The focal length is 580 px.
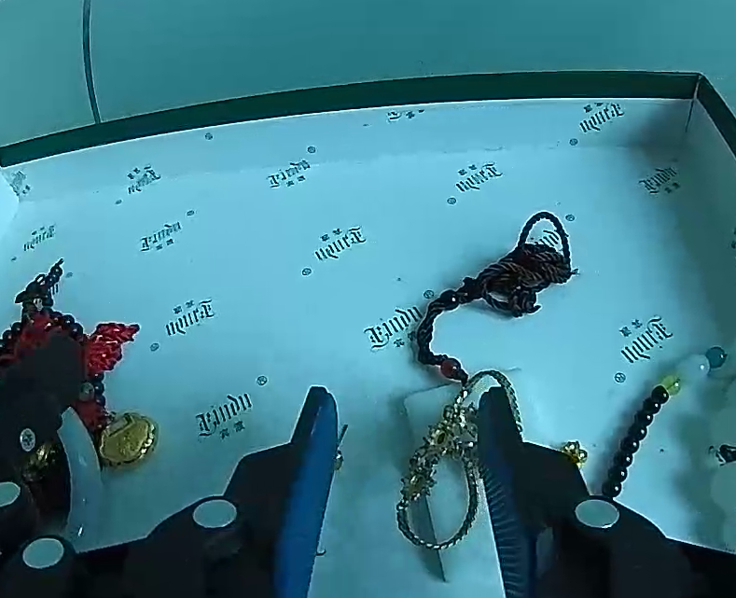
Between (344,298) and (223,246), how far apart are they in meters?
0.06

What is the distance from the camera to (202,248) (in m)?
0.22

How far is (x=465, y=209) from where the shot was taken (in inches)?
8.15

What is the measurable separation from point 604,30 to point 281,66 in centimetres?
14.7

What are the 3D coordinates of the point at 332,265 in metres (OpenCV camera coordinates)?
(-0.012, -0.012, 0.201)

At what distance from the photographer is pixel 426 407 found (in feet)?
0.52

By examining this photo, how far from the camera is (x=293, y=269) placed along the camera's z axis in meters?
0.20

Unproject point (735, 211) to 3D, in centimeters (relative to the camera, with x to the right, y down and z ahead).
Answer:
(12.6, -2.9, 16.7)

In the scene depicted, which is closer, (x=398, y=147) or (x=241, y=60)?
(x=398, y=147)

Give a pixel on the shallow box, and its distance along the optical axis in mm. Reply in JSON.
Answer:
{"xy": [734, 206], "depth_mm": 168}

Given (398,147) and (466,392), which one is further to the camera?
(398,147)

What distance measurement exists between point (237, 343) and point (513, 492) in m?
0.12

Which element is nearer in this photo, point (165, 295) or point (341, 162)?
point (165, 295)

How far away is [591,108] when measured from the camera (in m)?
0.20

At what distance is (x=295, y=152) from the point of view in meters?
0.23

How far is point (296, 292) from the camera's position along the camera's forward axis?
196 millimetres

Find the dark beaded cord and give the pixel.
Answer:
[502, 283]

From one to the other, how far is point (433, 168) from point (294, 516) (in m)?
0.17

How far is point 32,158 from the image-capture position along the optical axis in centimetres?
24.2
